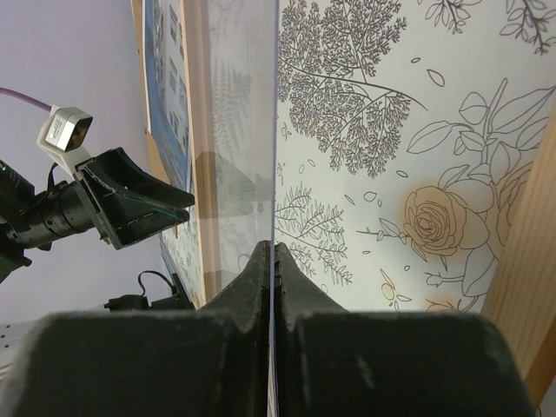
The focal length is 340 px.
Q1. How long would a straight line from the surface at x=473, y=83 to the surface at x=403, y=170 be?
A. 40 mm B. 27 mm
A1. A

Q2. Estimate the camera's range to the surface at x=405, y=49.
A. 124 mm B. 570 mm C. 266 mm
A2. A

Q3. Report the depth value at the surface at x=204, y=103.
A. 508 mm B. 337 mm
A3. B

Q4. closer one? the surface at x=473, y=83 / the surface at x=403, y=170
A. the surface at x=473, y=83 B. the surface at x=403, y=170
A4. A

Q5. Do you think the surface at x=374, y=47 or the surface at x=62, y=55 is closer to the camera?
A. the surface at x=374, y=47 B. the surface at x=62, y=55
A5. A

